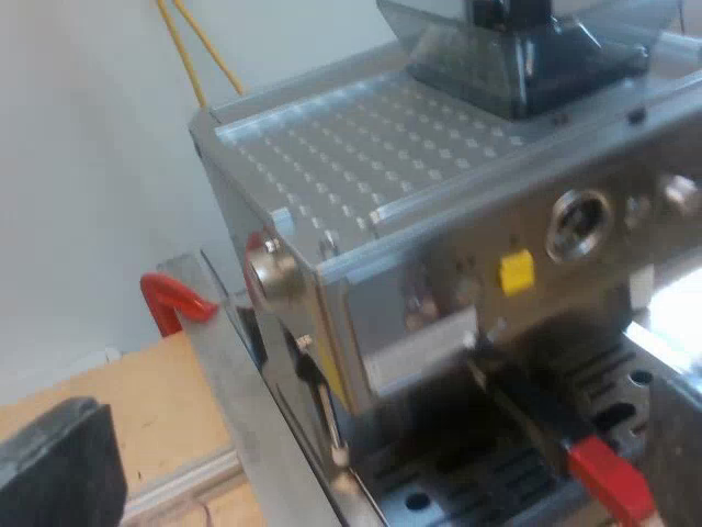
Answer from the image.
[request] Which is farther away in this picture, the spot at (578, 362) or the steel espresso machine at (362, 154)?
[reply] the spot at (578, 362)
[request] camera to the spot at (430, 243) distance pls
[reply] about 32.9 centimetres
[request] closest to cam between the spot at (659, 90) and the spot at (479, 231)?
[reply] the spot at (479, 231)
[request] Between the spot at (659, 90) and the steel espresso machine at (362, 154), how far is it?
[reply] about 17.8 centimetres
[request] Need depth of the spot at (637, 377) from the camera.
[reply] about 57.0 centimetres
